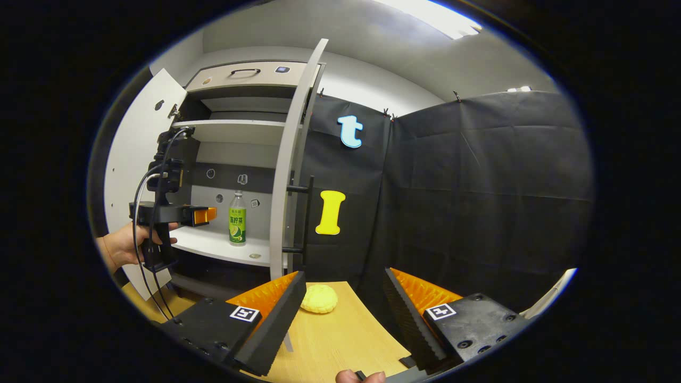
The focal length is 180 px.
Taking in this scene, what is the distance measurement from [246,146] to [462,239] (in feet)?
3.65

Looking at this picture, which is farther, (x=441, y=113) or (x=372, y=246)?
(x=372, y=246)

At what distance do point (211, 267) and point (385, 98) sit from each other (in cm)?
212.4

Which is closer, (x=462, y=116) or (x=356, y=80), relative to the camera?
(x=462, y=116)

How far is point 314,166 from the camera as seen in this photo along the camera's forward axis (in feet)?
3.42

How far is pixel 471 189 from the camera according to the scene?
0.66 m

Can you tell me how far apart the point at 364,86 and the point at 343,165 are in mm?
1093

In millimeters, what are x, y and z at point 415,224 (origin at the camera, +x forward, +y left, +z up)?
(928, -436, -191)

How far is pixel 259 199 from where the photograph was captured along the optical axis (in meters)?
0.68

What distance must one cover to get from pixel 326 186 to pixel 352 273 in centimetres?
77.6

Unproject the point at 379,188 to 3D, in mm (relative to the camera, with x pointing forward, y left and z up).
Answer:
(1251, -282, 60)

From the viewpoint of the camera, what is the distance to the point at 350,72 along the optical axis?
53.24 inches

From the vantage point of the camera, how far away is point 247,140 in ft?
1.96

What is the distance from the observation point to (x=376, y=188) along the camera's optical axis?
123.7 centimetres

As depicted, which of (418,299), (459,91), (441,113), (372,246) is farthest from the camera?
(459,91)

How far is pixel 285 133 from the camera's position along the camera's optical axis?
0.610 feet

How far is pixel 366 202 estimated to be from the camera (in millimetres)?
1205

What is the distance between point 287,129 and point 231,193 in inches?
24.11

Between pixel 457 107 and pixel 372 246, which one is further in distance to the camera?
pixel 372 246

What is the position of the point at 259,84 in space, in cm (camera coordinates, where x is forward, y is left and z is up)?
(38.9, 26.2, 40.2)

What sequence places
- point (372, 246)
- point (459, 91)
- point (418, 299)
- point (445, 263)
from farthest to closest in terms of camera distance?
point (459, 91) → point (372, 246) → point (445, 263) → point (418, 299)

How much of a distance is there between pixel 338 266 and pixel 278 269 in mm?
1063

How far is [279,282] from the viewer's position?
0.11 m
